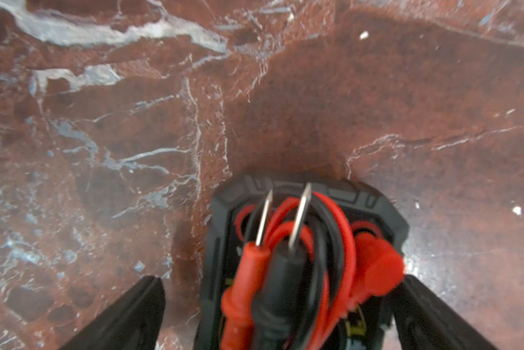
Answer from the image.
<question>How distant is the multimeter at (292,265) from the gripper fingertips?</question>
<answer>around 4.9 centimetres</answer>
